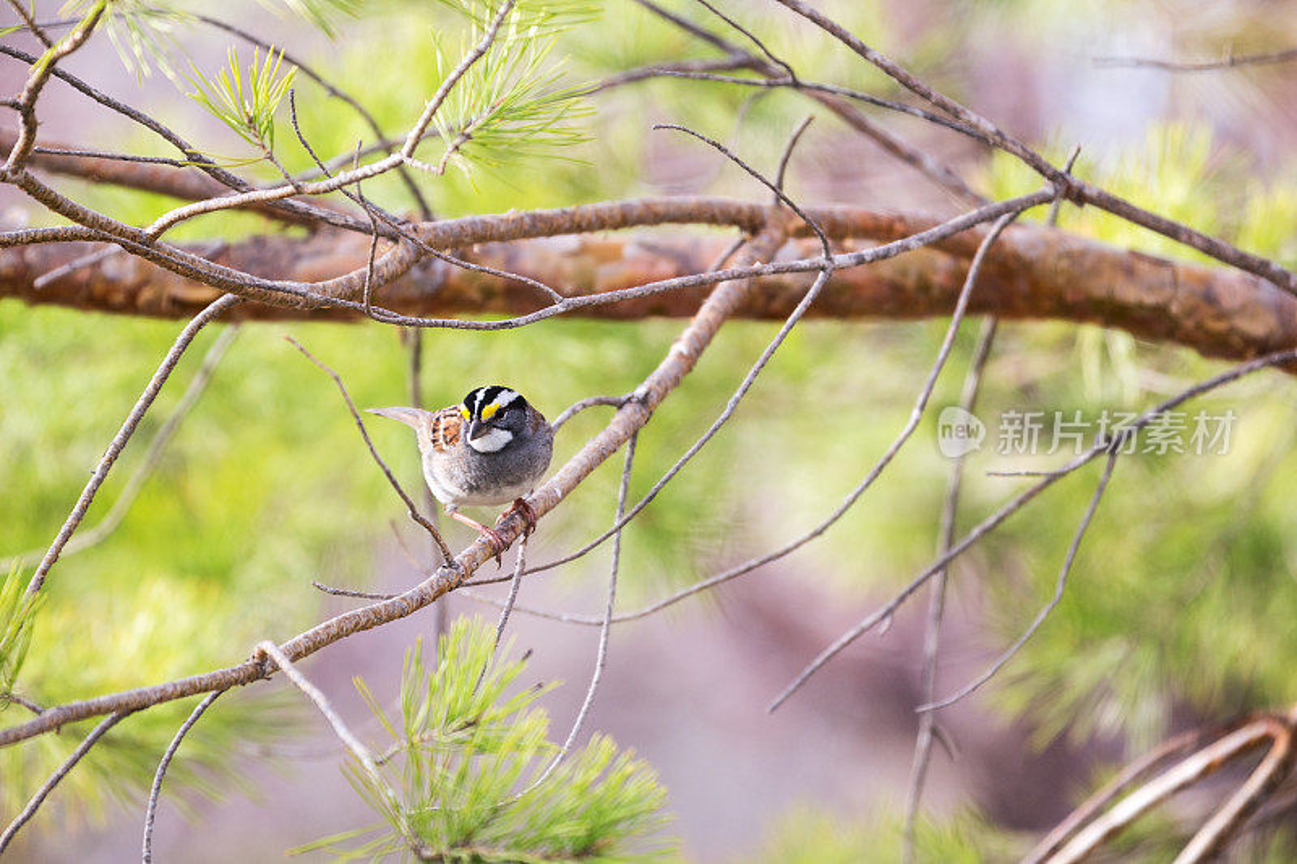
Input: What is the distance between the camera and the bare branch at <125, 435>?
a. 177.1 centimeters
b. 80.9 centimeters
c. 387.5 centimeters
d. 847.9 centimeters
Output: b
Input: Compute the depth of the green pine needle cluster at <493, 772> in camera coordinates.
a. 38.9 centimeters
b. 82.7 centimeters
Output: b
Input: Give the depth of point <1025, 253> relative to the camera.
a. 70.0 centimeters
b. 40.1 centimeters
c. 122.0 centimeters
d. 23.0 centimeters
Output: c
